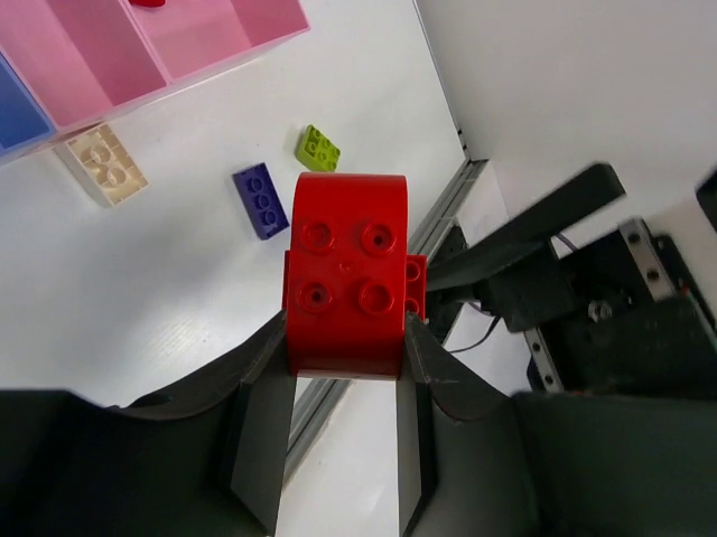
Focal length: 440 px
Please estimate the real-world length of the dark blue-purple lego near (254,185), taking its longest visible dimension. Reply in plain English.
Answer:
Around 6.2 cm, longest side.
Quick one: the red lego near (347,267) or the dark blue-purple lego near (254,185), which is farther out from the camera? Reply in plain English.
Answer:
Farther: the dark blue-purple lego
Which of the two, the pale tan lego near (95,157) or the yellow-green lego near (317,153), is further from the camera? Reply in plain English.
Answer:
I'd go with the yellow-green lego.
